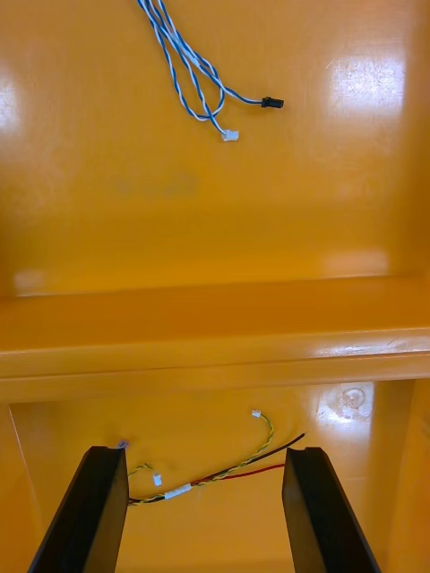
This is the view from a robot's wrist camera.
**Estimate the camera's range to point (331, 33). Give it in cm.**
Depth: 18.6 cm.

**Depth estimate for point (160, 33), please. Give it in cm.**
18.4 cm, roughly.

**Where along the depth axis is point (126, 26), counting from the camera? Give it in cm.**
I'd say 18.3 cm.

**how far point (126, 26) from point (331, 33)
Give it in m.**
Around 0.108 m, point to point.

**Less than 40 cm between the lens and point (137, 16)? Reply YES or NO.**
YES.

